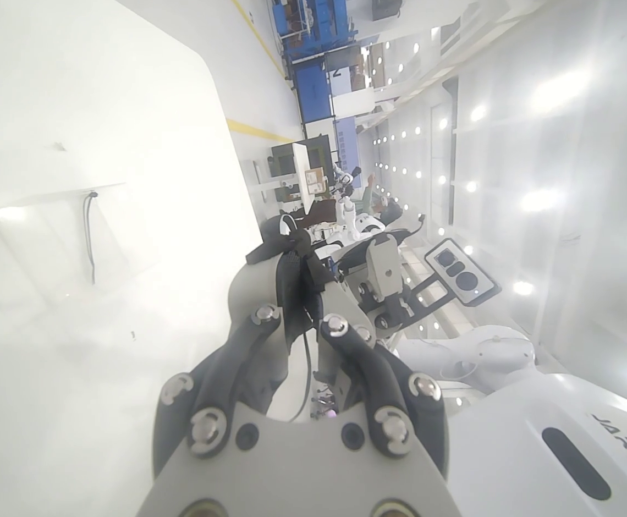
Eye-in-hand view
nearer the camera? the spot at (541, 218) or the spot at (488, 188)
(A) the spot at (541, 218)
(B) the spot at (488, 188)
(A) the spot at (541, 218)
How far is the spot at (25, 278) from the spot at (488, 188)?
(A) 9.5 metres
(B) 6.1 metres
(C) 14.7 metres
(B) 6.1 metres
Please report the distance between the lens and the spot at (170, 80).
(A) 0.4 metres
(B) 0.2 metres
(A) 0.4 metres
I'd like to know which is nearer the camera: the spot at (457, 99) or the spot at (545, 48).
(A) the spot at (457, 99)
(B) the spot at (545, 48)
(B) the spot at (545, 48)
